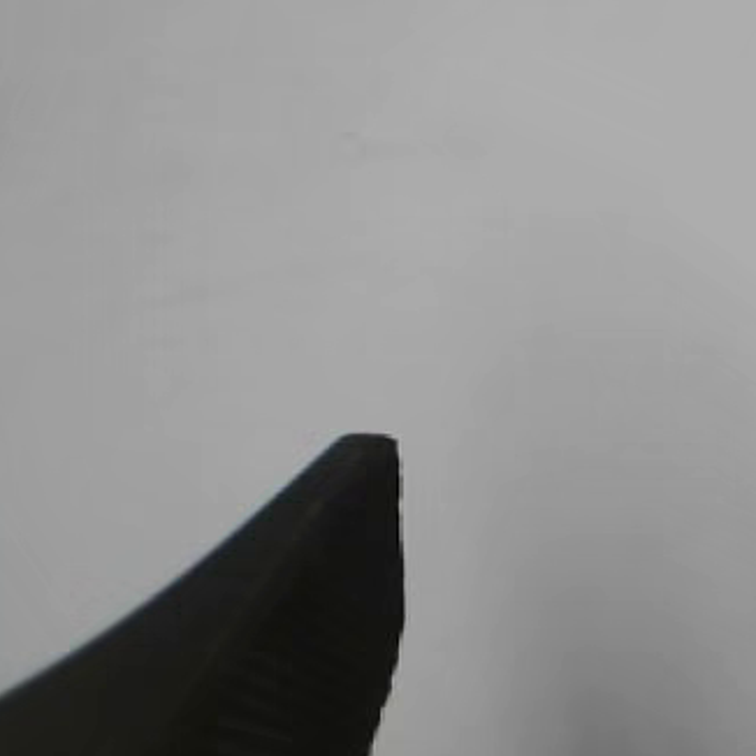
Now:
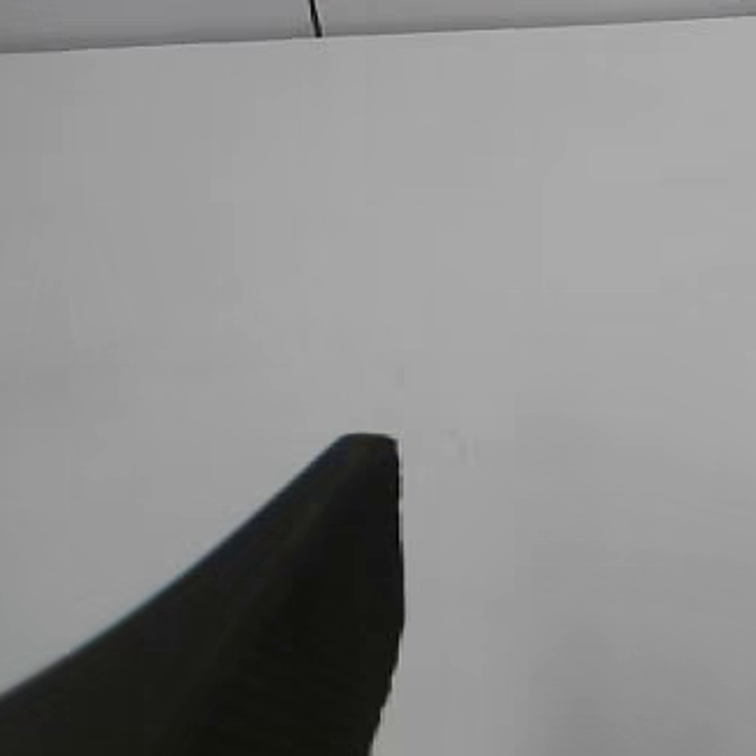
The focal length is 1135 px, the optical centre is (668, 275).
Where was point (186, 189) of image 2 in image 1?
out of view
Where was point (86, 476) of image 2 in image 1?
[18, 199]
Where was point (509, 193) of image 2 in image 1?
out of view
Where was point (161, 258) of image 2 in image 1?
[58, 0]
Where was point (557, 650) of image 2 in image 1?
[473, 315]
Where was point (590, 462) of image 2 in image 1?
[493, 160]
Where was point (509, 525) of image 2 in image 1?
[421, 217]
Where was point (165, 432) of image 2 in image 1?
[87, 157]
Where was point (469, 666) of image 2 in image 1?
[395, 332]
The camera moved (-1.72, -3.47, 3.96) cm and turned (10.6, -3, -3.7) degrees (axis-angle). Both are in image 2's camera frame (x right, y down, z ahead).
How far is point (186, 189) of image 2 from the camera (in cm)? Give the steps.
Same point in image 1: out of view, so can't triangulate
Depth by eye: about 54.9 cm
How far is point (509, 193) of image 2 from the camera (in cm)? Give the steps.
Same point in image 1: out of view, so can't triangulate
Depth by eye: about 55.3 cm
